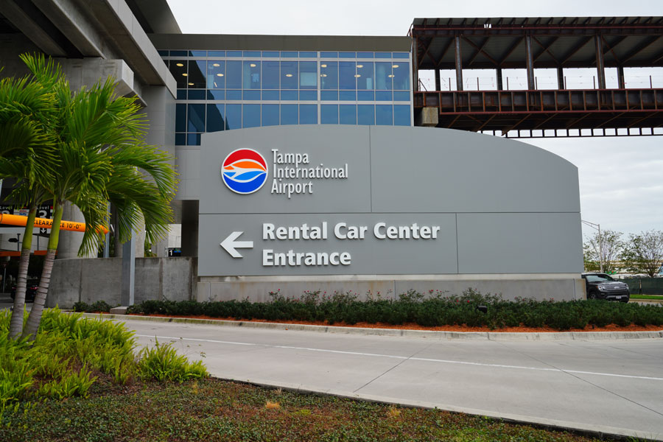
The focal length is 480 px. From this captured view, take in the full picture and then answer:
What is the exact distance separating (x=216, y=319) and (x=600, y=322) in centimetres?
1173

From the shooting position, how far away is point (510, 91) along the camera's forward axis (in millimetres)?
39500

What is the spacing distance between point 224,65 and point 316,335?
29816mm

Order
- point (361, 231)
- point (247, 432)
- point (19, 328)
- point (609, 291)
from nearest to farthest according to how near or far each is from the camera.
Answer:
point (247, 432) → point (19, 328) → point (361, 231) → point (609, 291)

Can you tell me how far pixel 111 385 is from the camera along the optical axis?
610cm

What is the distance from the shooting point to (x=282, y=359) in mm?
9539

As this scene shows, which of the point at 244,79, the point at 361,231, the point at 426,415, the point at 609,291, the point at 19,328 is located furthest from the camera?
the point at 244,79

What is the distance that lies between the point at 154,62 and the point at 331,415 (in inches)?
1255

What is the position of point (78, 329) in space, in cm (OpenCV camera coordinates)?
(-407, 175, 779)

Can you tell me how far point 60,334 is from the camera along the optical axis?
7.43 metres

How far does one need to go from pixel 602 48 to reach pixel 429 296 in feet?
118

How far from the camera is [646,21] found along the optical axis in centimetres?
4041

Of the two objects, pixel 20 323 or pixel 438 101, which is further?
pixel 438 101

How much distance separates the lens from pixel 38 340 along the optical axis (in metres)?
6.92

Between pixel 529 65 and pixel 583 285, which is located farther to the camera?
pixel 529 65

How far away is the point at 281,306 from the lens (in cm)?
1584

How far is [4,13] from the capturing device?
78.1 ft

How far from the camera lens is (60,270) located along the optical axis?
2114 centimetres

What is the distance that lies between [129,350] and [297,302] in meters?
9.01

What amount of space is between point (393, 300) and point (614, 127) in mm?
39285

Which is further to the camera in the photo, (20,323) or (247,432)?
(20,323)

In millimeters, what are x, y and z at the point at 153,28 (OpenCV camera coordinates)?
(-14992, -16234, 40750)

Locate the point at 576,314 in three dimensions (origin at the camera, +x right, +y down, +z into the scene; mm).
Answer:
(7032, 2675, 13883)
